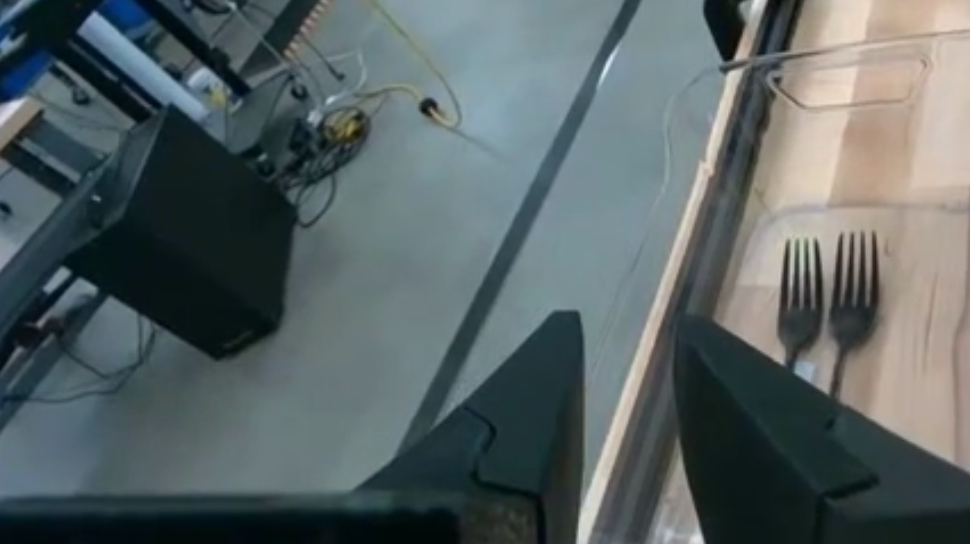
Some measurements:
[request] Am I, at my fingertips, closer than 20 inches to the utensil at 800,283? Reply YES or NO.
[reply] YES
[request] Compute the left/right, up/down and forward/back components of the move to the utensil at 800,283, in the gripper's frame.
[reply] right by 4.6 inches; down by 4.5 inches; forward by 10.4 inches
